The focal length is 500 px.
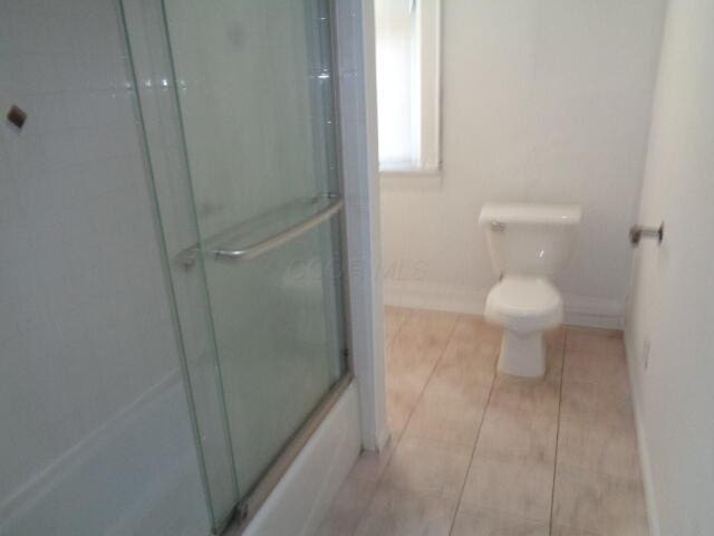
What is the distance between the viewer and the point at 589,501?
1599 mm

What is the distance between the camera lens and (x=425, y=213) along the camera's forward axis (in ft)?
9.39

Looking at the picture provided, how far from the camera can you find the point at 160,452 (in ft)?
5.45

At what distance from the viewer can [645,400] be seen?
6.00 ft

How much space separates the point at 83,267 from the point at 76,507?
67 cm

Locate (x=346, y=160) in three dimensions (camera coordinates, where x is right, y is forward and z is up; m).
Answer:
(-0.03, 1.55, 0.33)

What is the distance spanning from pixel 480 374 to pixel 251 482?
1344mm

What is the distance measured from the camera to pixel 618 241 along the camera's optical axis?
2562mm

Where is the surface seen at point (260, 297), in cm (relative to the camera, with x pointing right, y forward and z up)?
(-26, 137, -8)

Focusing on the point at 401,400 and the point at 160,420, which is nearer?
the point at 160,420

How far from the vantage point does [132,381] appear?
161cm

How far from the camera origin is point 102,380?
1513 millimetres

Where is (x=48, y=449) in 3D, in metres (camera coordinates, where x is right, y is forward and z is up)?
(-0.84, 1.37, -0.49)

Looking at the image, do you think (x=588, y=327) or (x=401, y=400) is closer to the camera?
(x=401, y=400)

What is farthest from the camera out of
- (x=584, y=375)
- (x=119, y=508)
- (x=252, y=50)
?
(x=584, y=375)

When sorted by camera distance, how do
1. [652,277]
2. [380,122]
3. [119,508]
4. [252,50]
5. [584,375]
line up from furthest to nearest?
1. [380,122]
2. [584,375]
3. [652,277]
4. [119,508]
5. [252,50]

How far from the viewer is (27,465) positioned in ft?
4.31

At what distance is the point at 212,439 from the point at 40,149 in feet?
2.79

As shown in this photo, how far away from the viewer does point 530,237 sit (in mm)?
2379

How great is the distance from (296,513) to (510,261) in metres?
1.55

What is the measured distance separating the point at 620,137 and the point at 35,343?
2492 millimetres

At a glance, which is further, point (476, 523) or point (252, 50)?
point (476, 523)

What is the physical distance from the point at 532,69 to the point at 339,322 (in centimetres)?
160
